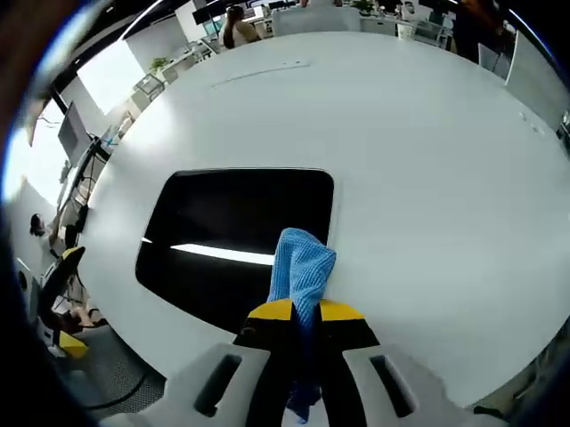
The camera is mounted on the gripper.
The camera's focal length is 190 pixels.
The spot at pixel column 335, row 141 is 0.0 centimeters above the table.
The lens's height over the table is 14.9 centimeters.
